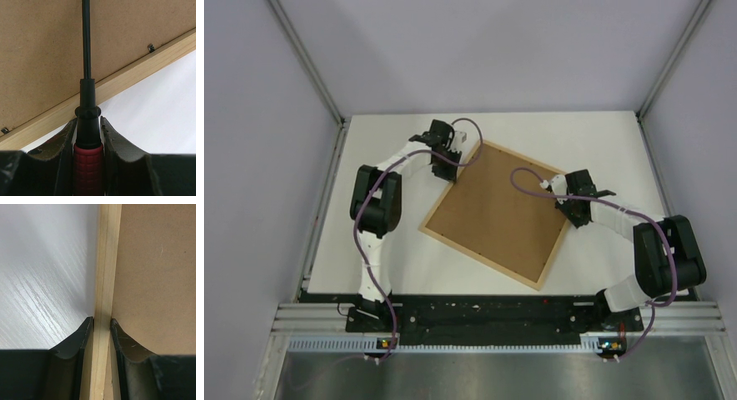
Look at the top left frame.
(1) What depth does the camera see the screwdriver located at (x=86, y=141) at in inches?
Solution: 3.8 in
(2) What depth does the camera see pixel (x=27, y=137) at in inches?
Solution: 5.7 in
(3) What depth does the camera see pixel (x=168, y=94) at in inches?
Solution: 7.5 in
